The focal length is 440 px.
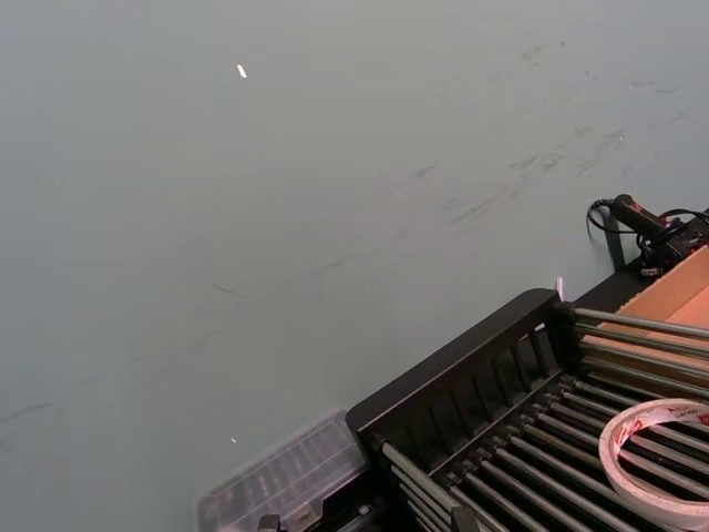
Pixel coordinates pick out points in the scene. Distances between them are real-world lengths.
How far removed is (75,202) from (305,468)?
0.298m

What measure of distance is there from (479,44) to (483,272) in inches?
9.30

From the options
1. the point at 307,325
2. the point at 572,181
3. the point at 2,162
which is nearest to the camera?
the point at 2,162

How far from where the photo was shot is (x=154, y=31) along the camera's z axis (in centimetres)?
33.3

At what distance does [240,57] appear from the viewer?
14.07 inches

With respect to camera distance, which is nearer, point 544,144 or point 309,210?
point 309,210

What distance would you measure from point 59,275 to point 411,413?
310 mm

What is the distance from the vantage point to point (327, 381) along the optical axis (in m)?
0.440

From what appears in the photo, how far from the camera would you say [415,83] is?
420 mm

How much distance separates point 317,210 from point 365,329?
0.428ft

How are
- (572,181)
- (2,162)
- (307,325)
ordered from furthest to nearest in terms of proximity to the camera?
(572,181)
(307,325)
(2,162)

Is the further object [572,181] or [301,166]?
[572,181]

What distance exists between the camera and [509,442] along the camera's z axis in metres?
0.389

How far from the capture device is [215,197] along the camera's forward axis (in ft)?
1.223

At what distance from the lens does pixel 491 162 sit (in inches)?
18.66

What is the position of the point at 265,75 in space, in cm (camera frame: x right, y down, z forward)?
(-7.8, -16.0, 36.7)

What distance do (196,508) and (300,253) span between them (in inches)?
10.19

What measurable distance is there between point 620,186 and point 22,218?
63.7 cm

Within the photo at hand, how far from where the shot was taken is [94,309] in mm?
358

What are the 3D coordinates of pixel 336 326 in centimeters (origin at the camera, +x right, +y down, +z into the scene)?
(-2.2, 5.9, 43.2)

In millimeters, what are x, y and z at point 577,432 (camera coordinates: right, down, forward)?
(183, 139, 363)

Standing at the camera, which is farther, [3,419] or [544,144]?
[544,144]

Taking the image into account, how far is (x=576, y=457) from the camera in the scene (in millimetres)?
345
